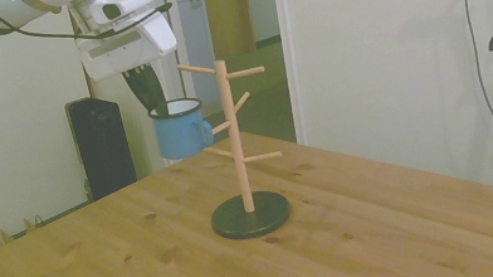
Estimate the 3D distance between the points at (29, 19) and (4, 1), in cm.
4.7
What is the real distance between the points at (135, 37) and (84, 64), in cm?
14.6
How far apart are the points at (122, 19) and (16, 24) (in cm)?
14.4
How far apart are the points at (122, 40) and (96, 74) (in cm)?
10.7
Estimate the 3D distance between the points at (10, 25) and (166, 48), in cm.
21.8
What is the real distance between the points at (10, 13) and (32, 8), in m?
0.031
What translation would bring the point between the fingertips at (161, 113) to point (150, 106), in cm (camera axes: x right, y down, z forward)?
-1.5, -1.4, -1.3
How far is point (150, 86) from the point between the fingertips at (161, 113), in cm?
5.7
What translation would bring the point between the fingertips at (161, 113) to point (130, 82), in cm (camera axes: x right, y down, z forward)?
-4.7, -5.4, -1.9
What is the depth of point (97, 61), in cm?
83.8
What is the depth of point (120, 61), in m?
0.813
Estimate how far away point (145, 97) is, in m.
0.838
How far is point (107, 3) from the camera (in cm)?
75.3
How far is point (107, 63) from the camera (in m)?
0.829
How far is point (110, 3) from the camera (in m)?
0.748
